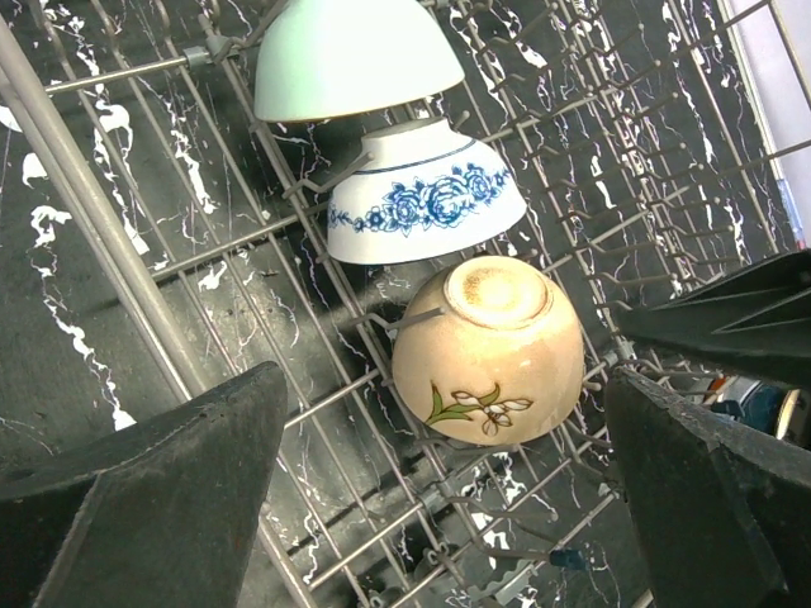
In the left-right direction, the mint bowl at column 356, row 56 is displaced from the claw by 4 cm to the left.
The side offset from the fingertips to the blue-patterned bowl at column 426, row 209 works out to 1 cm to the left.
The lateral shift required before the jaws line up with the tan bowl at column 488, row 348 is 2 cm to the right.
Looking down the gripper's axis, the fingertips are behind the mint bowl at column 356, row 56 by 18 cm.
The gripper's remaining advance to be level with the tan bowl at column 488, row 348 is 8 cm.
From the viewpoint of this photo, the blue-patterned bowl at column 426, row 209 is 27 cm away.
